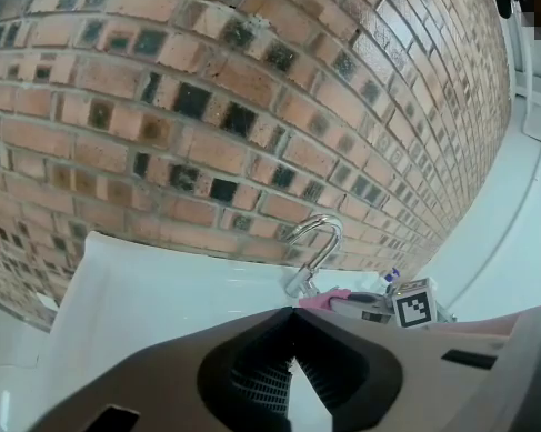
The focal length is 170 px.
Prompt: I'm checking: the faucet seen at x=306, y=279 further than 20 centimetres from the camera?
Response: yep

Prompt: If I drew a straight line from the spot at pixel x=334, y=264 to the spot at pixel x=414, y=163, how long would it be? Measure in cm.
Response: 43.8 centimetres

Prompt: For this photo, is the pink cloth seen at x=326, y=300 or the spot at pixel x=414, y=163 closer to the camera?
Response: the pink cloth seen at x=326, y=300

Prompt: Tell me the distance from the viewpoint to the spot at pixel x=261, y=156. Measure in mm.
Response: 295 millimetres

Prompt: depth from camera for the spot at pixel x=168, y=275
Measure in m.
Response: 0.330 metres

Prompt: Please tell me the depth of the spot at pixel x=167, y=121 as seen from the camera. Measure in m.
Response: 0.228 metres

